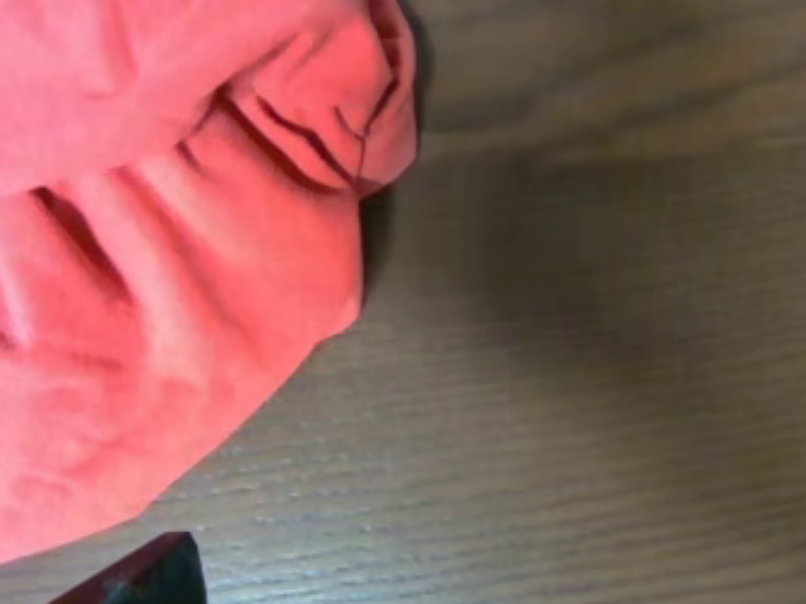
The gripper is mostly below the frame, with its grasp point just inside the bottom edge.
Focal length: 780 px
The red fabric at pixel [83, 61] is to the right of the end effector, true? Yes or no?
no

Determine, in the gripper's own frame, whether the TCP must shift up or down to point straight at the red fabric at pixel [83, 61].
up

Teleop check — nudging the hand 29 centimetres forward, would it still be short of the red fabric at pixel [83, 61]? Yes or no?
no

